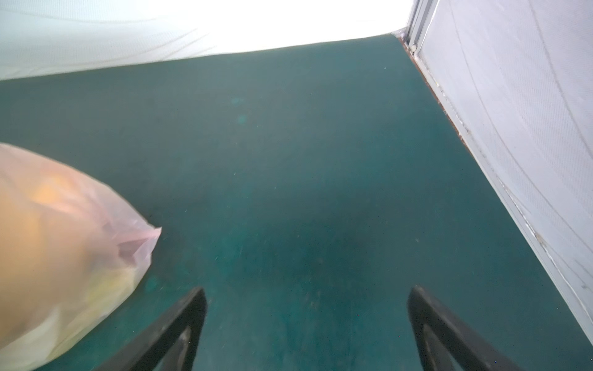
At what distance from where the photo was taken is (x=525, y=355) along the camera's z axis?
173 millimetres

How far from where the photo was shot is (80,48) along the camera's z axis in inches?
15.43

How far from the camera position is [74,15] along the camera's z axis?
1.151 ft

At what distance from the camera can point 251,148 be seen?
0.955 feet

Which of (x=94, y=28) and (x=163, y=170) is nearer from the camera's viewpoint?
(x=163, y=170)

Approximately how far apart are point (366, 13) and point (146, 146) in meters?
0.446

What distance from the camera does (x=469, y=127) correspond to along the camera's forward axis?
0.299m

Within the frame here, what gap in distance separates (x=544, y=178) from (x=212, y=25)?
1.726 ft

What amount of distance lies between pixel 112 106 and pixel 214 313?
1.210ft

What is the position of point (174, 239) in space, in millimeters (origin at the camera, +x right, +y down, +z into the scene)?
(-138, 59, 233)

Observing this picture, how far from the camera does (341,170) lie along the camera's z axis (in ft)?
0.876

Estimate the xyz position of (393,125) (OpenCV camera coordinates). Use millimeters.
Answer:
(139, -78, 304)

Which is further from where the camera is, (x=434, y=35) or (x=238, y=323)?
(x=434, y=35)

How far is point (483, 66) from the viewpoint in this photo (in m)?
0.283

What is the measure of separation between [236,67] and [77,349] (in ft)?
1.332

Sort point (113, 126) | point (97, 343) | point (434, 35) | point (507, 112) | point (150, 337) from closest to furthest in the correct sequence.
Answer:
point (150, 337) → point (97, 343) → point (507, 112) → point (113, 126) → point (434, 35)

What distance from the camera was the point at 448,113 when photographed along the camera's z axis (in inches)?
12.45
